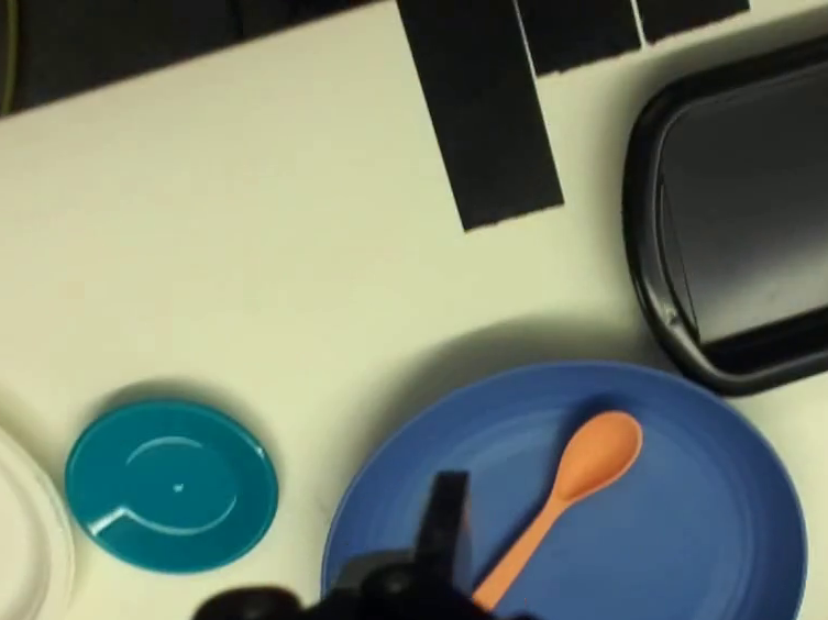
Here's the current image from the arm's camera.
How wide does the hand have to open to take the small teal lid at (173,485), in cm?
9.9

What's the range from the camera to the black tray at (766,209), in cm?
39.7

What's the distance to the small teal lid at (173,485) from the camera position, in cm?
40.2

